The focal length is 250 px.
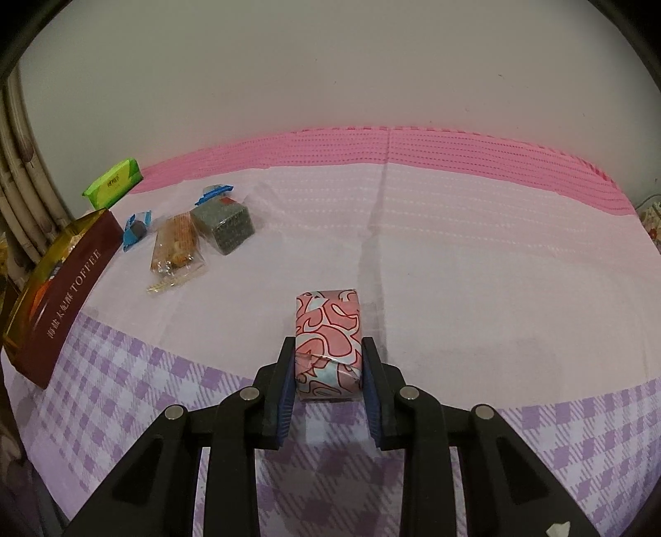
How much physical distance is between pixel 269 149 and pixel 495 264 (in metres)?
0.335

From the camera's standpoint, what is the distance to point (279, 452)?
9.8 centimetres

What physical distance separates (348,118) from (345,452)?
0.429m

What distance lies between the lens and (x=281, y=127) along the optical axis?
38.3 centimetres

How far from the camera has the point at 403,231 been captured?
0.604 ft

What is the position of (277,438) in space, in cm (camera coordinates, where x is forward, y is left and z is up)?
(6.2, 1.5, -4.5)

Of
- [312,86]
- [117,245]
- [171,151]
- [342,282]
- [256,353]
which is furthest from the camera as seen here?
[171,151]

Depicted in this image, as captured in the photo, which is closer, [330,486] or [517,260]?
[330,486]

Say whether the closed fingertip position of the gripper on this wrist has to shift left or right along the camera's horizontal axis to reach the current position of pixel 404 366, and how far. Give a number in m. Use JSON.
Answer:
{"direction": "right", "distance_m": 0.037}

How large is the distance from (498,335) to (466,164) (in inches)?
9.02

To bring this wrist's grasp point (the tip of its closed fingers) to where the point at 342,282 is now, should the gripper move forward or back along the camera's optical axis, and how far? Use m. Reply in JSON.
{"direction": "forward", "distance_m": 0.030}

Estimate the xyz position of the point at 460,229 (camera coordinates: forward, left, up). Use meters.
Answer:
(0.180, -0.103, 0.041)

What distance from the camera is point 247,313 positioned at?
153mm

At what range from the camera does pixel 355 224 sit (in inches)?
7.70

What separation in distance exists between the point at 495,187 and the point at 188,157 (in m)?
0.526

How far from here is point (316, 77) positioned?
0.307 metres

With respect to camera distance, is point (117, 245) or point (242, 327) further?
point (117, 245)

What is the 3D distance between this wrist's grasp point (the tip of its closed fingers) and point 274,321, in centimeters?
3.9

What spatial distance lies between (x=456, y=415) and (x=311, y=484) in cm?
7.0

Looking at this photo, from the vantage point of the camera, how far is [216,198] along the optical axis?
8.27 inches

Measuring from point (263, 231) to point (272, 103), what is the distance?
0.985ft

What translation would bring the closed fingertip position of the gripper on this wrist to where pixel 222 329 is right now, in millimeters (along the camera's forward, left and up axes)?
(18, 67, 6)

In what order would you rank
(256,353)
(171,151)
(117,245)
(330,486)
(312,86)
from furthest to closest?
(171,151) → (312,86) → (117,245) → (256,353) → (330,486)

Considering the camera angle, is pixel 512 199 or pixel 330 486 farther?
pixel 512 199

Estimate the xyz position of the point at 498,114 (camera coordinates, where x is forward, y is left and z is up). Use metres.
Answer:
(0.280, -0.276, 0.271)

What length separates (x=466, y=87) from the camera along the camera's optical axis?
26.6 centimetres

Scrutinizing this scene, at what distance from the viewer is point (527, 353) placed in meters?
0.108
